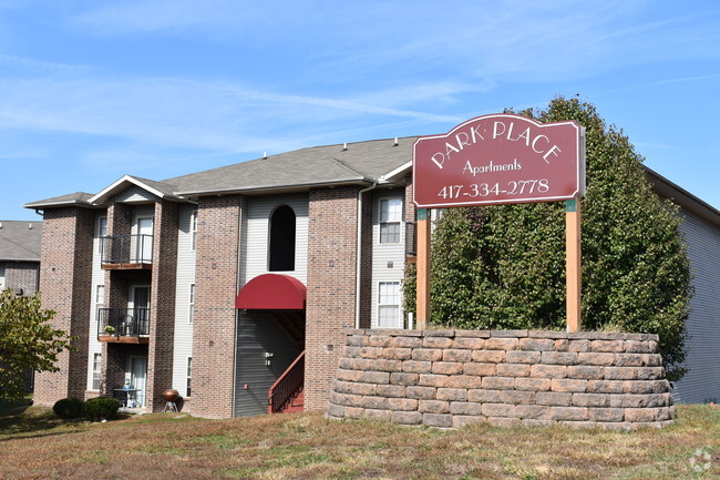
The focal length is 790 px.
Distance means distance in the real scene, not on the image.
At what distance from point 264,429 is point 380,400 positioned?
7.63ft

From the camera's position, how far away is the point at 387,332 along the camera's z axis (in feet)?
52.5

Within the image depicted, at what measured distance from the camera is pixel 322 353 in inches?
1042

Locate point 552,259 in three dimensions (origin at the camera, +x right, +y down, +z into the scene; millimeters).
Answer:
(5320, 552, 21969)

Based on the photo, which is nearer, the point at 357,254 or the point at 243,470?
the point at 243,470

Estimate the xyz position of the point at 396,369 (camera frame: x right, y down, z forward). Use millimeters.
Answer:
(705, 2537, 15539)

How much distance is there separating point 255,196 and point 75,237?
899 centimetres

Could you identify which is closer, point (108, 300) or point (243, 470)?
point (243, 470)

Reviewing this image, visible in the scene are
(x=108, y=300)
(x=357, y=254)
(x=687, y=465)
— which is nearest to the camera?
(x=687, y=465)

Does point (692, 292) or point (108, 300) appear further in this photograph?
point (108, 300)

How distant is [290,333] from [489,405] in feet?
55.4

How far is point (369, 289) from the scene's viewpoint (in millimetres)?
26656

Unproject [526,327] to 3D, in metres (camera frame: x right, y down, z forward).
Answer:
(4.65, 2.44, 22.12)

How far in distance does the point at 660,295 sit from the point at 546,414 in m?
10.2

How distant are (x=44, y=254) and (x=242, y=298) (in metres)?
11.0

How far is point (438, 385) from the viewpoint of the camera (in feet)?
49.2

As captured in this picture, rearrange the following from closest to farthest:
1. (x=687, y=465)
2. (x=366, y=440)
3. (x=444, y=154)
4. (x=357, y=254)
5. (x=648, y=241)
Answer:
(x=687, y=465)
(x=366, y=440)
(x=444, y=154)
(x=648, y=241)
(x=357, y=254)

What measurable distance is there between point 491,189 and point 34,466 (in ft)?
31.8

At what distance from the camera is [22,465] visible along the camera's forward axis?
502 inches

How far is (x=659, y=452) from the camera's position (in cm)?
1153

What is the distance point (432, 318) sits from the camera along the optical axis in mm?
23562

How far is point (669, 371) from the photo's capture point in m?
23.8

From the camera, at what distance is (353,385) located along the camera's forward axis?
16.0m
